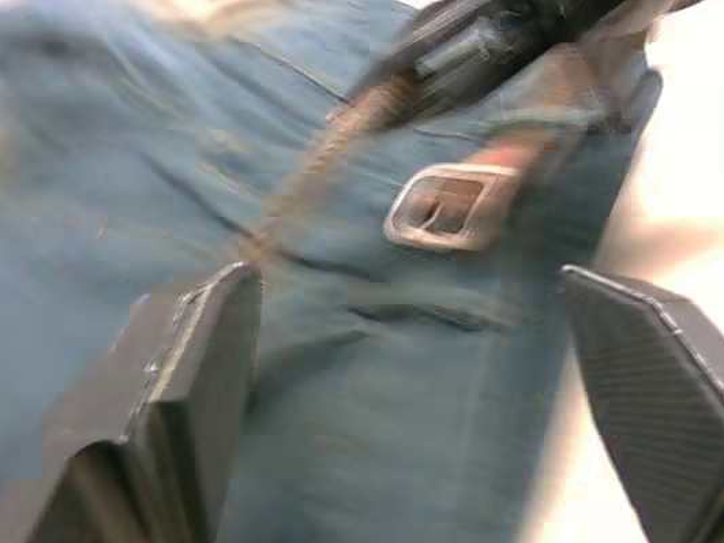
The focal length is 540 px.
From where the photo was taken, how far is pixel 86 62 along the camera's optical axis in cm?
34.6

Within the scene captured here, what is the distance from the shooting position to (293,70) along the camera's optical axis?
1.119 feet

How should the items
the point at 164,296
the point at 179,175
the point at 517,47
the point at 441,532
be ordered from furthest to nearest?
the point at 179,175, the point at 517,47, the point at 441,532, the point at 164,296

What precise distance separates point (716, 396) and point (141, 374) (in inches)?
2.73

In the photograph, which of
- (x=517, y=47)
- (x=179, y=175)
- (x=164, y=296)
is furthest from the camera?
(x=179, y=175)

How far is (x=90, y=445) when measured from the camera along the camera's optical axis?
2.28 inches

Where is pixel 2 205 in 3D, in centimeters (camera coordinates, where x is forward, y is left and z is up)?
(26.0, 17.4, 3.2)

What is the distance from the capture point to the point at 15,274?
0.757 feet

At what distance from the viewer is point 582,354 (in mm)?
101

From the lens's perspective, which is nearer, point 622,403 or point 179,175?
point 622,403

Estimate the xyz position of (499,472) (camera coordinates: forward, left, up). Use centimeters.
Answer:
(17.5, -4.5, -6.6)

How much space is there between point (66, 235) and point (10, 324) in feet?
0.167

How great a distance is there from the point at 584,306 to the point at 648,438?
29 millimetres

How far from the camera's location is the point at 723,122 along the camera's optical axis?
1.092 ft

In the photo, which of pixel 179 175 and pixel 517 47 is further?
pixel 179 175

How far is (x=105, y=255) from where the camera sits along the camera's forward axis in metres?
0.238

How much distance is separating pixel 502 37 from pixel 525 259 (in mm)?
90

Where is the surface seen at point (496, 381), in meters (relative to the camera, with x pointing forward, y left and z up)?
(0.196, -0.049, -0.040)

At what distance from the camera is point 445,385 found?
193mm

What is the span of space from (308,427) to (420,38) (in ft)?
0.491

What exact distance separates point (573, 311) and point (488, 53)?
0.138m

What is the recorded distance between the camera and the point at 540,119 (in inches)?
11.16

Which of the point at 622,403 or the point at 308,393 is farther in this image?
the point at 308,393
